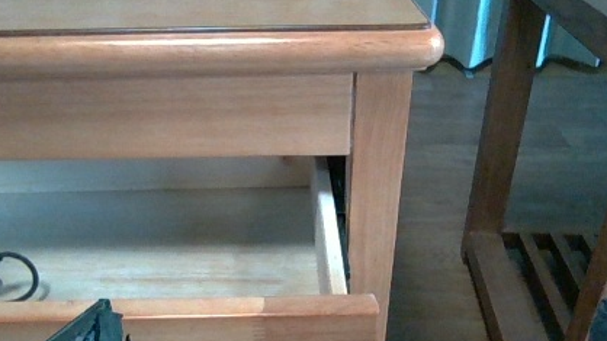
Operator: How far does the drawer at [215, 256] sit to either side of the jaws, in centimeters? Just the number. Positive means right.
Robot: -8
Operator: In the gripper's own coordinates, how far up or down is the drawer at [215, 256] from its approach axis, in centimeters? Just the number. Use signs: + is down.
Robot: 23
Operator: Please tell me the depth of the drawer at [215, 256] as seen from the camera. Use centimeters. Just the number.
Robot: 49
